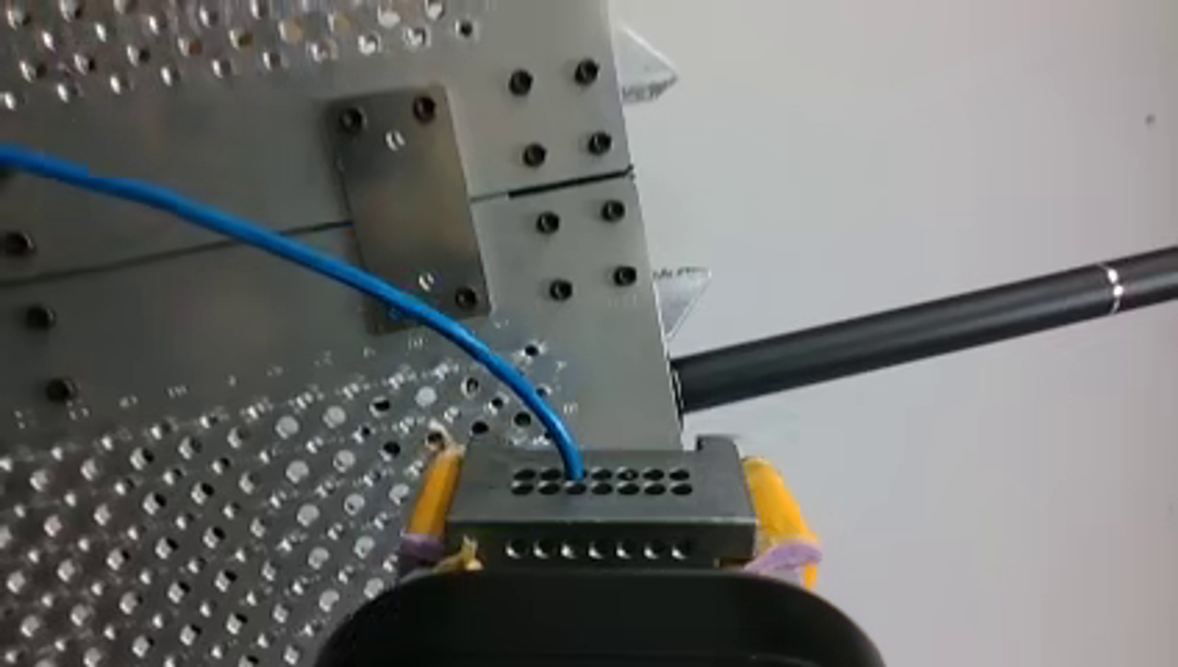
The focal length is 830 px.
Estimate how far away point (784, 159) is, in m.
0.406
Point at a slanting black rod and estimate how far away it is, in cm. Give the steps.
Location: (726, 376)
Endpoints: (924, 306), (935, 355)
Span in pixels = √((935 − 924)² + (355 − 306)²) = 50 px
Actual span ≈ 2.6 cm
Depth = focal length × actual span ÷ span in pixels = 830 × 2.6 ÷ 50 = 43.2 cm
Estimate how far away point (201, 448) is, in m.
0.361
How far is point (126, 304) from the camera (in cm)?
34.9
